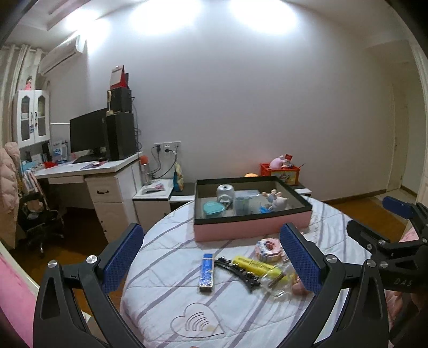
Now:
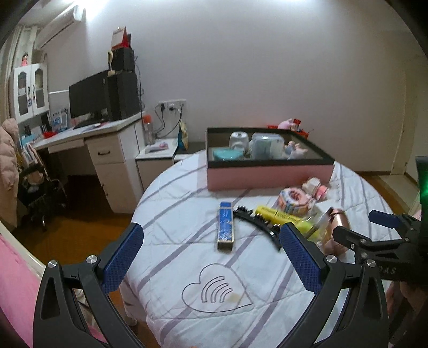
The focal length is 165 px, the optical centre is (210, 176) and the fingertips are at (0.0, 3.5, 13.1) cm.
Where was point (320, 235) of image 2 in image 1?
[289, 278]
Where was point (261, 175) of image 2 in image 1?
[241, 228]
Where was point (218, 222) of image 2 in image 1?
[201, 270]
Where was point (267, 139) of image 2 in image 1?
[245, 197]
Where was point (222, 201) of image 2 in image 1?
[206, 252]
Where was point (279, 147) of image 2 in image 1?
[257, 203]
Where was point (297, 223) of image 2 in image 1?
[268, 270]
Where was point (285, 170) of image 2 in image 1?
[264, 222]
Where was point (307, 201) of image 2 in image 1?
[281, 249]
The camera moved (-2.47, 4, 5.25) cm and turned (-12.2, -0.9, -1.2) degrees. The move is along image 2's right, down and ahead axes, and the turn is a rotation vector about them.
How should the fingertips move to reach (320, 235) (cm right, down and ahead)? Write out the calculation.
Match in image 1: (289, 278)
Lens distortion: too large to triangulate
Estimated depth ≈ 17.2 cm
Right of the camera ≈ 14.6 cm
Down from the camera ≈ 7.8 cm
Offset = (right, down, depth) - fingertips = (14.6, 7.8, 17.2) - (0.0, 3.5, 13.1) = (14.6, 4.3, 4.1) cm
Would the fingertips close on that exact spot? no
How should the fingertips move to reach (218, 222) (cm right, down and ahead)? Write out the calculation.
Match in image 1: (201, 270)
Lens distortion: too large to triangulate
Estimated depth ≈ 21.5 cm
Right of the camera ≈ 1.2 cm
Down from the camera ≈ 6.1 cm
Offset = (right, down, depth) - fingertips = (1.2, 6.1, 21.5) - (0.0, 3.5, 13.1) = (1.2, 2.6, 8.4) cm
Would the fingertips close on that exact spot? no
